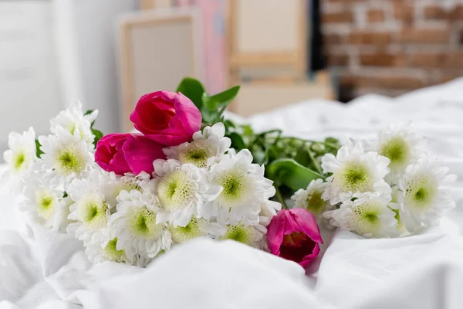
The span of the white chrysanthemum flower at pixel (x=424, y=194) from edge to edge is 7 centimetres.
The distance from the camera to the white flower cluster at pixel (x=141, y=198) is 69 centimetres.
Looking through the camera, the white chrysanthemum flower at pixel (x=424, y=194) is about 73 centimetres away.
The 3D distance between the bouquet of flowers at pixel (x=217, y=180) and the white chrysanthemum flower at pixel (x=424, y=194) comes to 18 centimetres.
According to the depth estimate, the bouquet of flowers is 69 centimetres from the camera.
